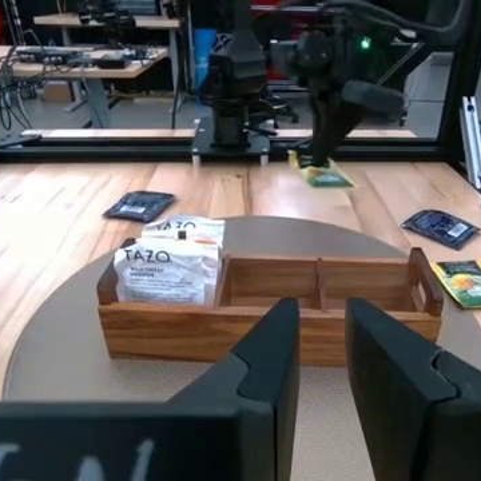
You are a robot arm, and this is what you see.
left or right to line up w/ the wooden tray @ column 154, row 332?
left
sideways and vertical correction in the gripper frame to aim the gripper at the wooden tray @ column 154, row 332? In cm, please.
left: 10.4cm, down: 11.0cm
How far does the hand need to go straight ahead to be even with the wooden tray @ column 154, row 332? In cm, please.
17.3cm
